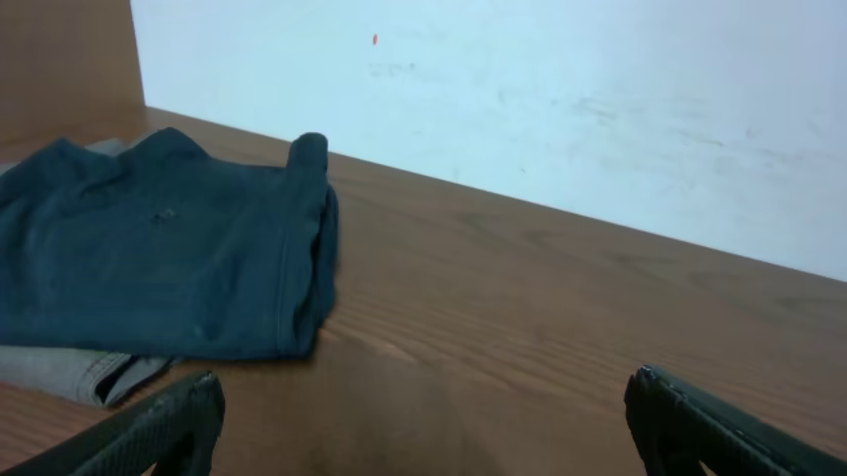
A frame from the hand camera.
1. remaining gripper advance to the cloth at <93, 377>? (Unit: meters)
0.115
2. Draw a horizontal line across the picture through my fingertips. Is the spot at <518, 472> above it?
no
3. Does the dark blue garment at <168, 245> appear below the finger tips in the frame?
no
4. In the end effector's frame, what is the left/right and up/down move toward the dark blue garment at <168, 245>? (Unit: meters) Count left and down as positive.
0.191, 0.072
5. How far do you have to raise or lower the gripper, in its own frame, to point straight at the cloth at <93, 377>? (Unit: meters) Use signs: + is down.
0.109
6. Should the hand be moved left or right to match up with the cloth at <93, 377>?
left
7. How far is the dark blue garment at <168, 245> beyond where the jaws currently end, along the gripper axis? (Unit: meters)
0.211
